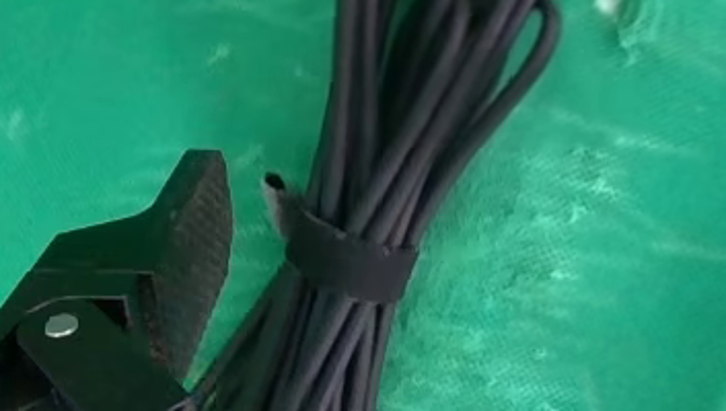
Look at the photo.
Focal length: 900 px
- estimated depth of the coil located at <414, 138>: 176 millimeters
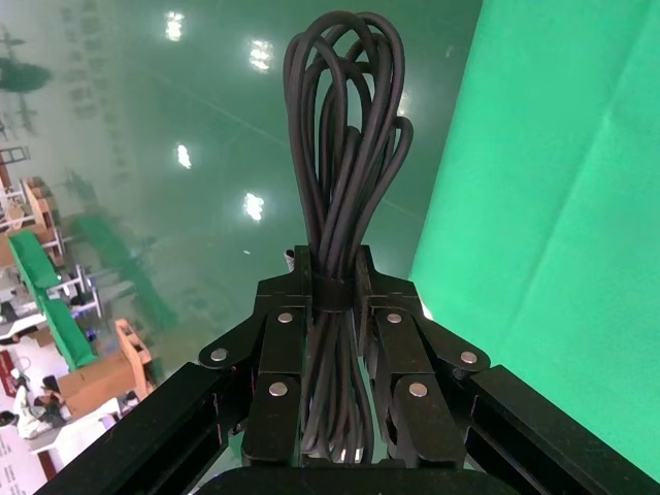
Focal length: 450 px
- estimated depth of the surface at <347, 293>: 155 millimeters
